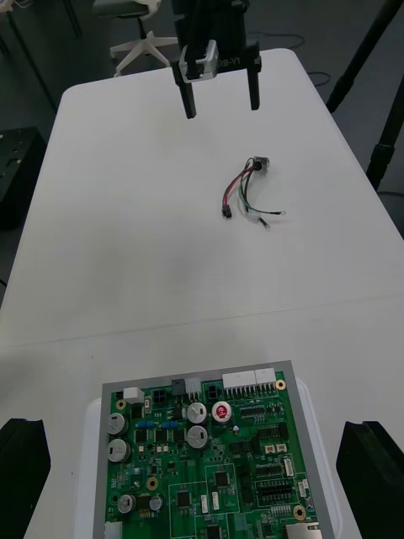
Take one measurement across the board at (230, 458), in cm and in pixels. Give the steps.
Actual span ≈ 17.3 cm
Endpoints: (108, 468), (301, 453)
Span in the image = √((301 - 108)² + (468 - 453)²) = 194 px
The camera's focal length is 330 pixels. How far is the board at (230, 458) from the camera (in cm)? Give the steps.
Distance = focal length × actual span / span in the image = 330 × 17.3 / 194 = 29.4 cm
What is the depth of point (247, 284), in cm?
54.1
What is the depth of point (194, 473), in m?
0.29
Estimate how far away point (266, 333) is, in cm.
48.7
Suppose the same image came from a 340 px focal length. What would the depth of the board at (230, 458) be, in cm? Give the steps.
Distance = focal length × actual span / span in the image = 340 × 17.3 / 194 = 30.3 cm
